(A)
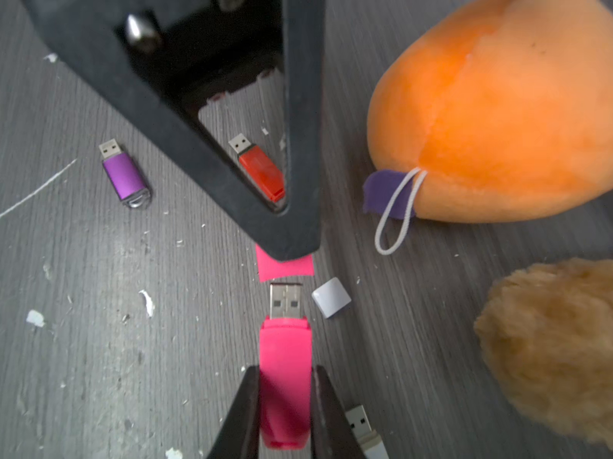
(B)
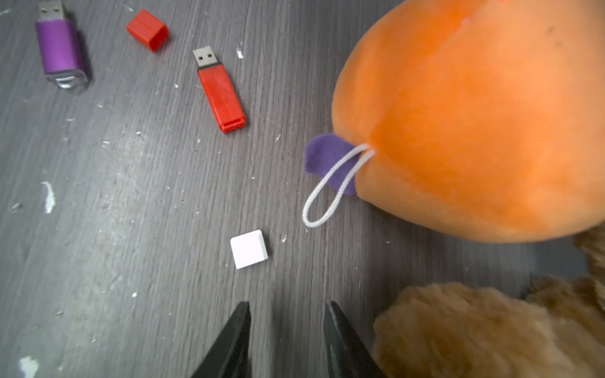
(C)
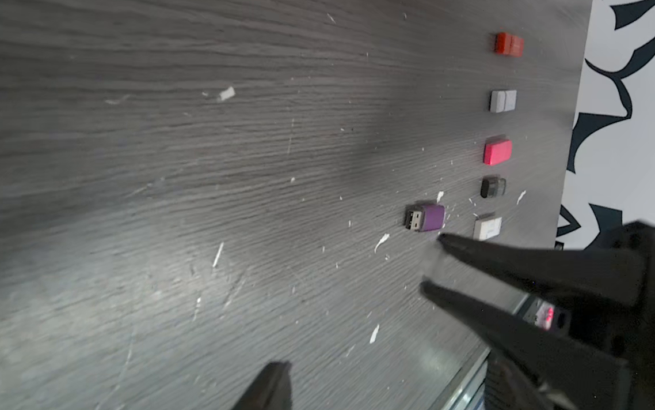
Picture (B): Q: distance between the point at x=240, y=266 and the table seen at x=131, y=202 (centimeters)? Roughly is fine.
7 cm
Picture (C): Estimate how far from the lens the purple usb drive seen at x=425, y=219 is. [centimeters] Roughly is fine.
26 cm
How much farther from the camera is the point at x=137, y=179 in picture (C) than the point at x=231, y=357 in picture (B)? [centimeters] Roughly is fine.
6 cm
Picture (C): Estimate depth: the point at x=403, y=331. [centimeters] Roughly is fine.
29 cm
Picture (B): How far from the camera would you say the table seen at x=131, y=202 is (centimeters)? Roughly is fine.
12 cm
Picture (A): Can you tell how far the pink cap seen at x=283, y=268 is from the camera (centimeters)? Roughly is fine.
8 cm
